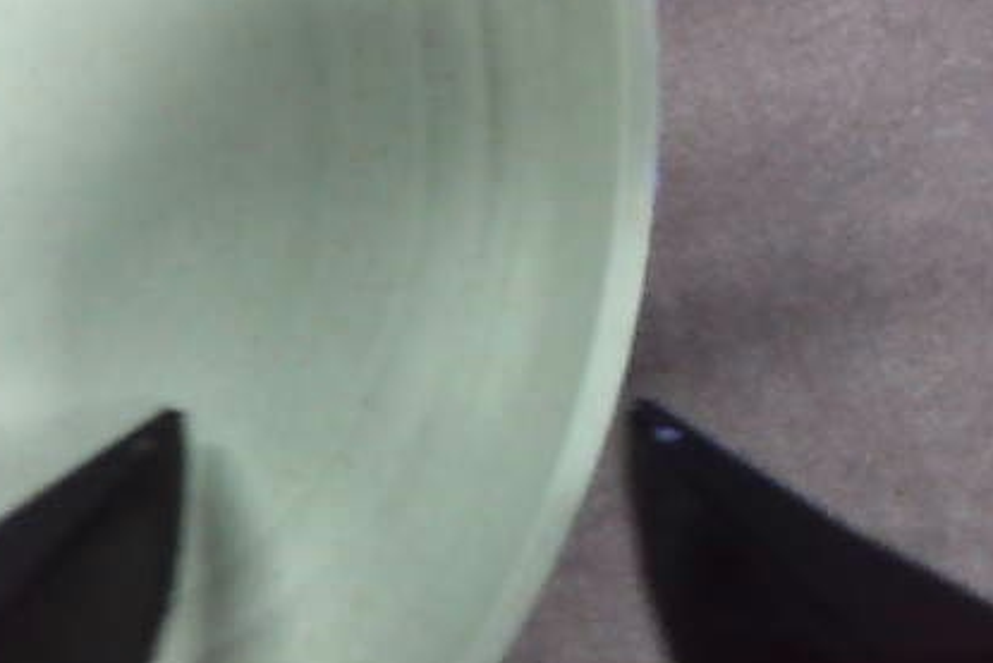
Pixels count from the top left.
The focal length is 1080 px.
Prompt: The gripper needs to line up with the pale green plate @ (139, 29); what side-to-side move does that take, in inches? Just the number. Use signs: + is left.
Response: 1.4

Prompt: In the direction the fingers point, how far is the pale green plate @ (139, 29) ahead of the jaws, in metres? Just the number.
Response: 0.033

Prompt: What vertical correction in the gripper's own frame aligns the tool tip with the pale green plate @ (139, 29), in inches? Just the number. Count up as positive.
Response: 1.8

